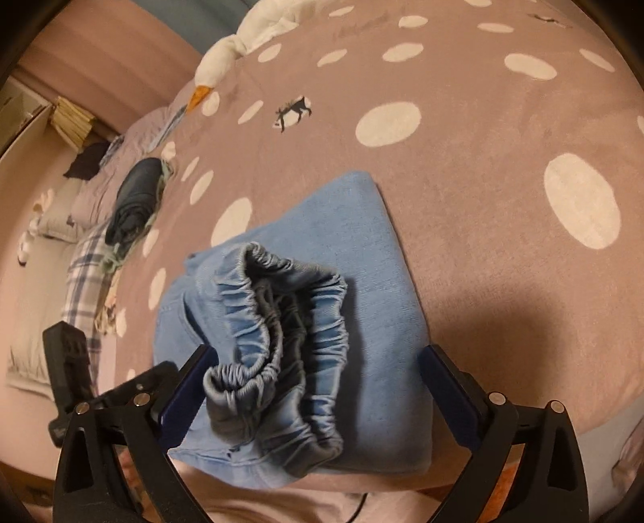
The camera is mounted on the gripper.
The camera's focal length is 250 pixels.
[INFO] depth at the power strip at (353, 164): no power strip visible
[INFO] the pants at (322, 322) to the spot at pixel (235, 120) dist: 522 mm
